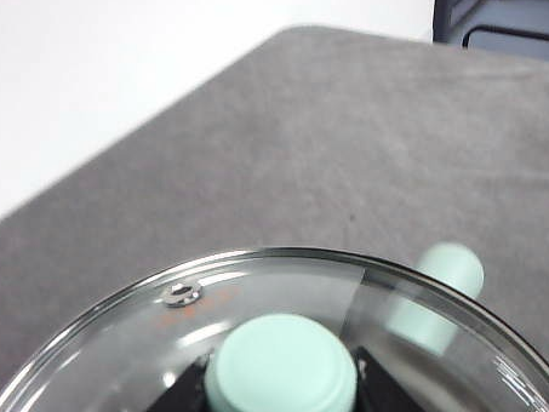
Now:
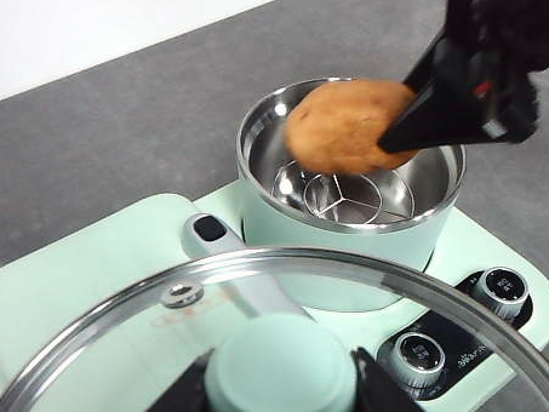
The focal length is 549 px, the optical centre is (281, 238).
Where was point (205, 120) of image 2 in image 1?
hidden
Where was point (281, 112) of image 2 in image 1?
out of view
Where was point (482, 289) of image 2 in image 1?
out of view
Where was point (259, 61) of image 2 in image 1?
[94, 249]
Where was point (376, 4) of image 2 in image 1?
[232, 125]
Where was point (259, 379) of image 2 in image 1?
moved
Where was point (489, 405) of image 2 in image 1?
out of view
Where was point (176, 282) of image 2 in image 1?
moved
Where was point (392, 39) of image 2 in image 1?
[267, 166]
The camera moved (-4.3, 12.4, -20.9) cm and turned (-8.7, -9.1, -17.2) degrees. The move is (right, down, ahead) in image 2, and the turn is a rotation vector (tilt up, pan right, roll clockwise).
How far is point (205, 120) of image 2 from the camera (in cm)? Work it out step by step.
Same point in image 1: hidden, so can't triangulate
Depth ≈ 61.6 cm
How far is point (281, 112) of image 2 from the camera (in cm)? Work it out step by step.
Same point in image 1: out of view, so can't triangulate
Depth ≈ 41.1 cm
